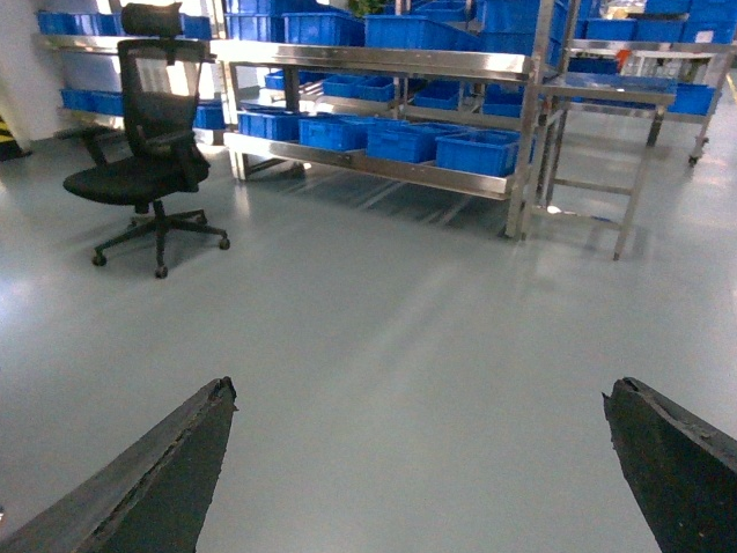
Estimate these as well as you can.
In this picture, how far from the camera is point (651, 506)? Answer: Somewhere near 0.3 feet.
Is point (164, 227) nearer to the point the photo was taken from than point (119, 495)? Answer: No
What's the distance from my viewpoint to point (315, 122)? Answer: Estimated at 8.8 feet.
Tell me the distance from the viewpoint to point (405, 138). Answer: That's 8.1 feet.
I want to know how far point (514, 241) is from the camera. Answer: Roughly 8.1 feet from the viewpoint.
